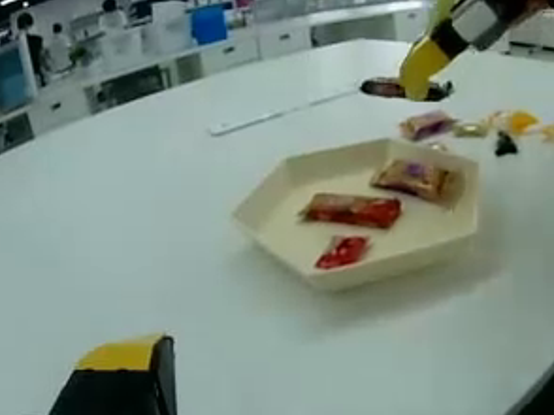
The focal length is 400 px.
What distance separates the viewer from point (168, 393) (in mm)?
99

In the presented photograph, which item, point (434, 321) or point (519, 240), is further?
point (519, 240)

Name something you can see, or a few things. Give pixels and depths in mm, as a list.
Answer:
- tray [277,217]: 369 mm
- brown packet [417,178]: 347 mm
- red packet [351,212]: 331 mm
- white table [40,255]: 417 mm

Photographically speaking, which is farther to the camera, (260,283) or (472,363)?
(260,283)

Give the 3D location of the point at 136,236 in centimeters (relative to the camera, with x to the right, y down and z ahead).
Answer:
(-15.2, 3.3, 40.9)

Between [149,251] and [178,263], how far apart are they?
0.045 meters

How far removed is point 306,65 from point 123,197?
718mm

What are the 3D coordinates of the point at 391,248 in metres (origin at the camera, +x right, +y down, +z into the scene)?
(0.087, 0.032, 0.297)

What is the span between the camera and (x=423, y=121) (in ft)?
1.569

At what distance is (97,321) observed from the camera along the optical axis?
0.990 ft

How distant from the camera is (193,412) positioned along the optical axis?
21.4cm

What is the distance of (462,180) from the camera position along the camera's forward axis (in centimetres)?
33.3

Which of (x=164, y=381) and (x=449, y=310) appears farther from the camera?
(x=449, y=310)

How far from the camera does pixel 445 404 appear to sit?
17.9cm

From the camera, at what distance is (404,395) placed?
193 mm

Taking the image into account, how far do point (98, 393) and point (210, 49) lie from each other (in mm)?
2537

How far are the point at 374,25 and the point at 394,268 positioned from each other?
3321 millimetres

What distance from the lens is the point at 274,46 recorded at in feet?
8.261
